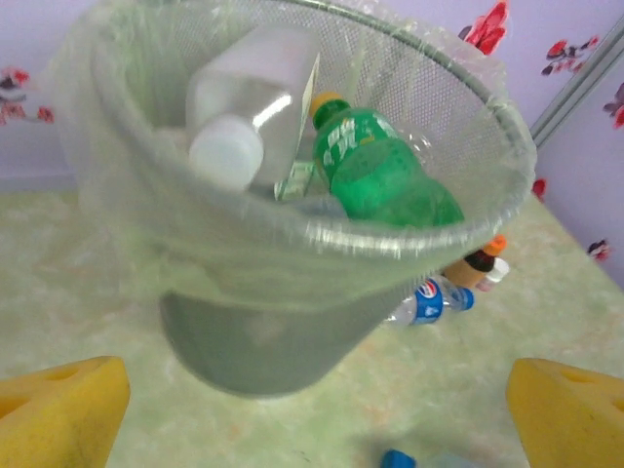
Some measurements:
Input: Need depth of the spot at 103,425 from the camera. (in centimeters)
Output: Around 8.4 cm.
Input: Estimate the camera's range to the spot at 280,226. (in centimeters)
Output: The spot at 280,226 sits about 14.7 cm away.
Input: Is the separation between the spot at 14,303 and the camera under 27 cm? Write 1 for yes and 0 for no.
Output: 0
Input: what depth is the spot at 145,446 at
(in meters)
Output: That's 0.326 m.
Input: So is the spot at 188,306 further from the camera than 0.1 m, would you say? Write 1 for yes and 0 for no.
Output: 1
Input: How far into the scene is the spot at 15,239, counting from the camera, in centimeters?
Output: Around 41.2 cm.
